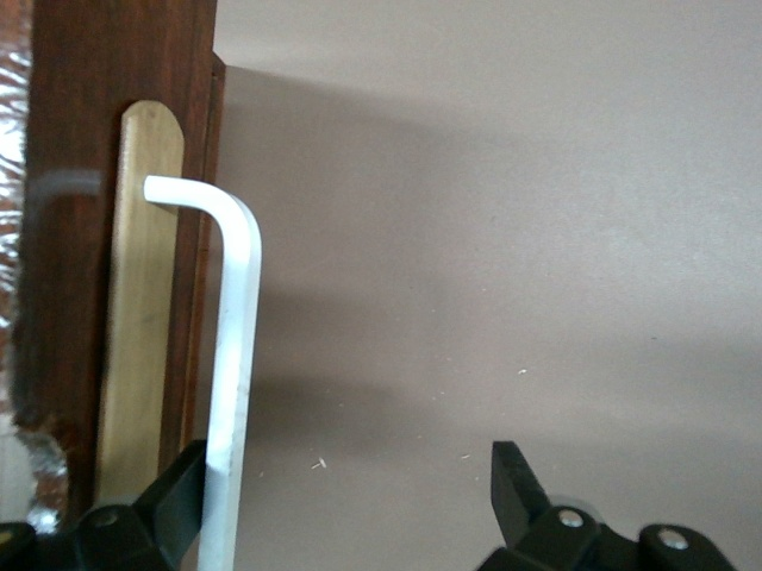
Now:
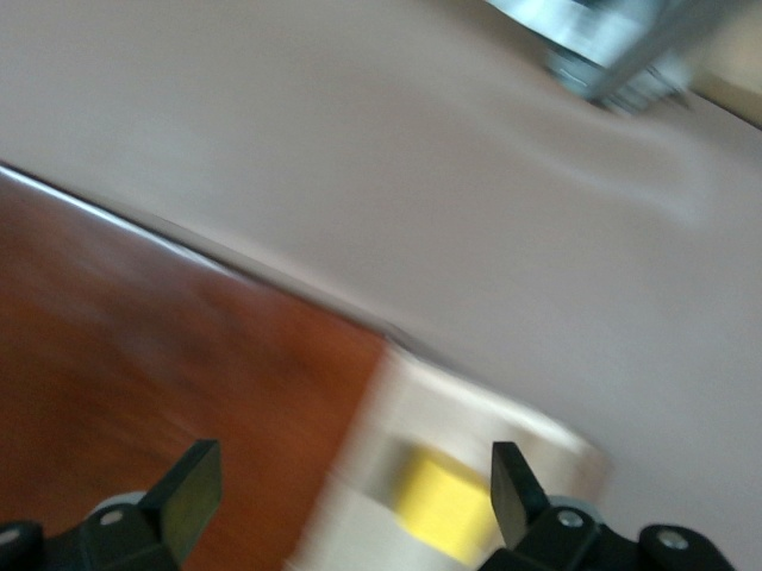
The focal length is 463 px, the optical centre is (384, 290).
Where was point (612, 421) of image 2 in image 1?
[686, 100]
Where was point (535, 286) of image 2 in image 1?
out of view
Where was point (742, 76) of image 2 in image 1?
out of view
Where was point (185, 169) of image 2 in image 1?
out of view
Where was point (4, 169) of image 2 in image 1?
out of view
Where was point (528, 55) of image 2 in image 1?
out of view
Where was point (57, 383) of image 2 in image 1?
out of view
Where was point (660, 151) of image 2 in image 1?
out of view
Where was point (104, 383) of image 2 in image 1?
out of view
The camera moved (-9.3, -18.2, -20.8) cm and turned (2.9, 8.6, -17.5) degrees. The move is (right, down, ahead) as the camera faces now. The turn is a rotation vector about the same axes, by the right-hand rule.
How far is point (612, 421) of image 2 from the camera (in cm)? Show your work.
Match in image 1: (686, 100)
Lens distortion: small
With the camera's turn undone = (686, 100) rotated by (-2.9, -8.6, 17.5) degrees = (627, 221)
Disparity in y = 221 − 421 = -200 px
Pixels from centre = 221 − 290 = -69 px
Depth = (focal length × move down − pixels from centre × move ahead) / disparity = (463 × (-18.2) − (-69) × (-20.8)) / (-200) = (-8426.6 − 1435.2) / (-200) = -9861.8 / (-200) = 49.3 cm
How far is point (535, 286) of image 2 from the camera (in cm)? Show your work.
Match in image 1: out of view, so can't triangulate
Depth by eye ≈ 48.4 cm
